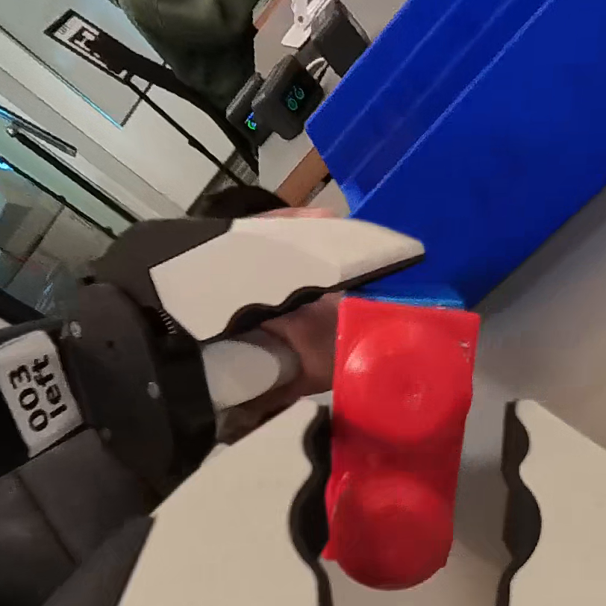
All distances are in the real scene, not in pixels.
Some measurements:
Pixel (19, 551) and pixel (6, 448) sit about 226 mm from each other.
When pixel (6, 448) and pixel (105, 161) are compared by distance to the camera, the closer is pixel (6, 448).
Between pixel (350, 556) and pixel (271, 387), the one closer to the camera is pixel (350, 556).
From where the picture was taken, pixel (19, 551) is about 397 mm away.
The estimated distance from pixel (350, 556) to pixel (585, 357) is 207 mm.
From where the picture was taken, pixel (585, 357) is about 279 mm away.
Seen from the camera, pixel (251, 591) lies at a depth of 75 mm.
